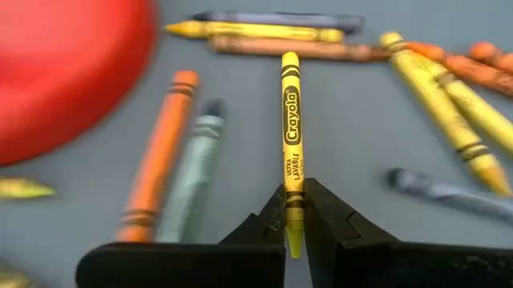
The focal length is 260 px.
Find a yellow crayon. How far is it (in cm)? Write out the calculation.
Pixel: (470, 148)
Endpoints: (437, 123), (456, 108)
Span in the image = sqrt((456 - 437)^2 + (123 - 108)^2) = 24 px
Physical span: about 1.1 cm
Depth = focal length * physical span / span in the image = 260 * 1.1 / 24 = 11.9 cm
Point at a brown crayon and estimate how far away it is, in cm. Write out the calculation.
Pixel: (225, 43)
Endpoints: (209, 42), (389, 55)
Span in the image = sqrt((389 - 209)^2 + (55 - 42)^2) = 180 px
Physical span: about 9.2 cm
Depth = focal length * physical span / span in the image = 260 * 9.2 / 180 = 13.3 cm
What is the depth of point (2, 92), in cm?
9.9
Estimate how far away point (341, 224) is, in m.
0.067
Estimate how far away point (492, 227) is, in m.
0.105
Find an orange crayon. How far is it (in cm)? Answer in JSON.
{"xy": [486, 54], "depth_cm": 12.8}
